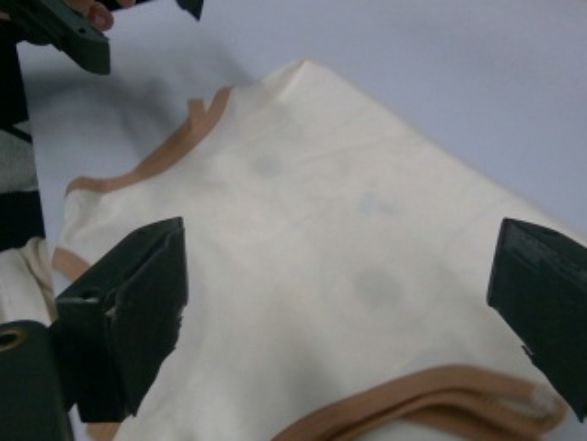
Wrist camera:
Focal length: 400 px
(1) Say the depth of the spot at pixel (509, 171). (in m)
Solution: Estimated at 0.236 metres.
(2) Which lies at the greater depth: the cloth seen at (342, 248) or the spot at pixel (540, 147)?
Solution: The spot at pixel (540, 147) is further away.
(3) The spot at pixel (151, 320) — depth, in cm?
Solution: Around 7.7 centimetres.
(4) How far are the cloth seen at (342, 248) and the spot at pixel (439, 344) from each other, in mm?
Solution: roughly 67 millimetres
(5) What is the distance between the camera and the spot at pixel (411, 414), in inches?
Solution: It's 6.2 inches away.
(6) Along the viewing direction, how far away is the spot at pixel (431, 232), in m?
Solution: The depth is 0.213 metres.
